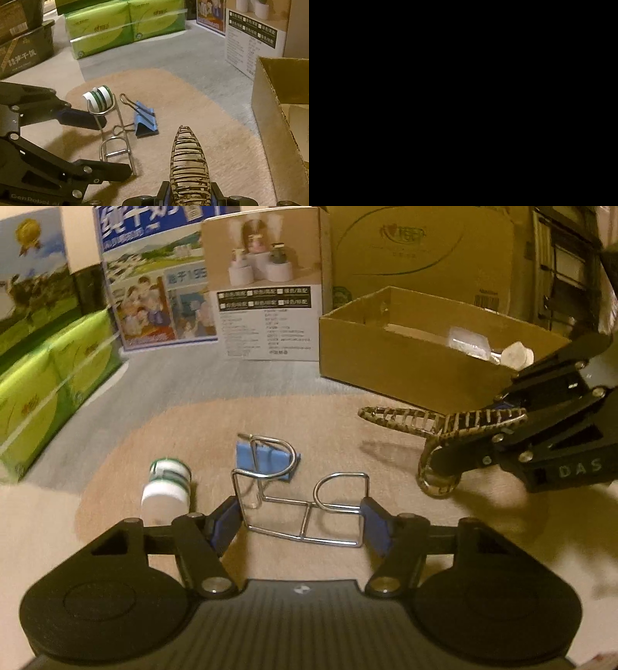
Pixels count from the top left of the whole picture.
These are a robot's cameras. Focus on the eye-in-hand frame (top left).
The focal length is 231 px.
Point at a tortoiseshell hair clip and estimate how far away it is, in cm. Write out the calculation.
Pixel: (189, 174)
Opposite edges: (169, 179), (209, 172)
Size in pixels = √((209 − 169)² + (179 − 172)²) = 41 px
Physical size ≈ 2.2 cm
Depth = focal length × physical size / size in pixels = 231 × 2.2 / 41 = 12.4 cm
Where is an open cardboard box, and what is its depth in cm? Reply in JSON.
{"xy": [270, 116], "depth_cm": 19.4}
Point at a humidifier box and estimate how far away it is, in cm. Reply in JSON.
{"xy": [281, 12], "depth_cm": 22.0}
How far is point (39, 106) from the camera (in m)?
0.183
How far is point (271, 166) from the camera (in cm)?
19.5
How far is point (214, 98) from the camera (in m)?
0.292
